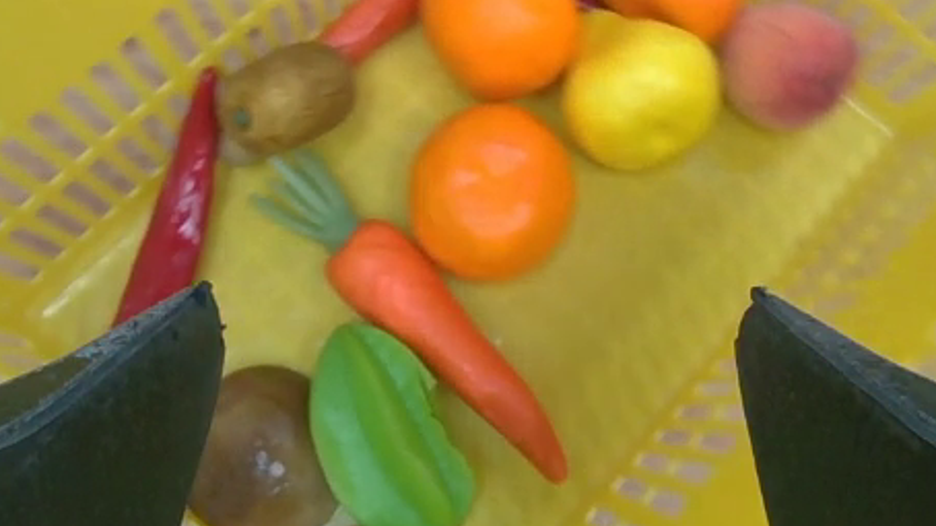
Question: Looking at the kiwi, how wide is it?
Answer: It's about 43 mm across.

Question: What is the true length of the kiwi, not its size in pixels?
Answer: Around 65 mm, longest side.

Question: Teleop here, how wide is the lemon so I can set the jaws?
Answer: It's about 74 mm across.

Question: Compute the norm of the vector from the kiwi near (x=285, y=100) to the red chili near (x=176, y=209).
Answer: 79 mm or so.

